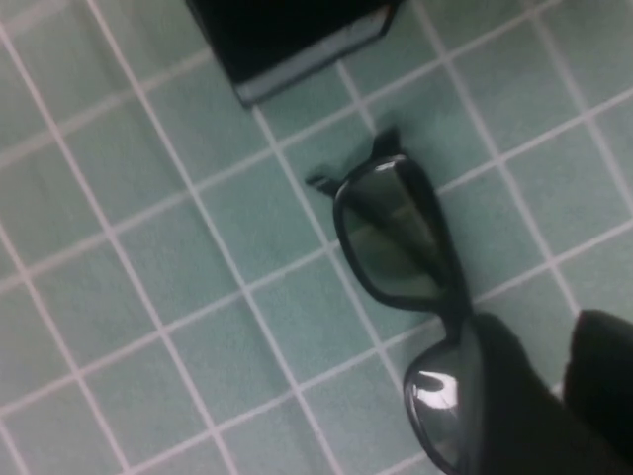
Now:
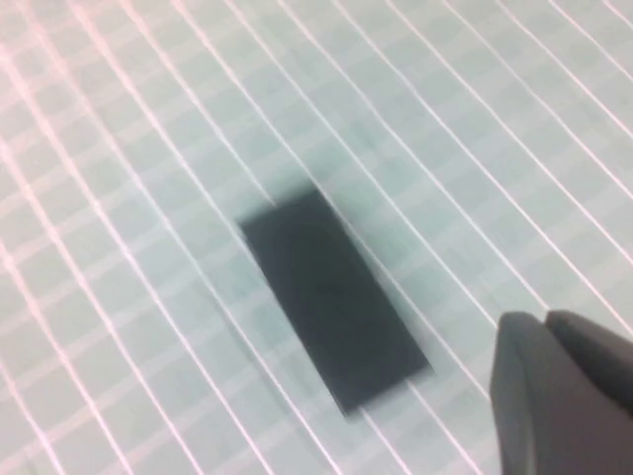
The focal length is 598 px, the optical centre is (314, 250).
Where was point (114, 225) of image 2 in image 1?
out of view
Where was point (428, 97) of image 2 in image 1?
out of view
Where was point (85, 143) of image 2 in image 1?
out of view
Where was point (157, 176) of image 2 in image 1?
out of view
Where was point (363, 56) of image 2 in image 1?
out of view
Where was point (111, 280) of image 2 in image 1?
out of view
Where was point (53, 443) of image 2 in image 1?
out of view
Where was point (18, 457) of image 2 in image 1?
out of view
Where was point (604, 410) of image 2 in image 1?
on the gripper
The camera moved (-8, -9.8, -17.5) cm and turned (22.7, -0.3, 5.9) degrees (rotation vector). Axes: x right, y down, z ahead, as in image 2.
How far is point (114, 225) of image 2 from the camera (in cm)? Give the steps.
Match in image 1: out of view, so can't triangulate
Estimated depth ≈ 50.5 cm
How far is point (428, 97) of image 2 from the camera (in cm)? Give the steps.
Match in image 1: out of view, so can't triangulate
Estimated depth ≈ 54.2 cm
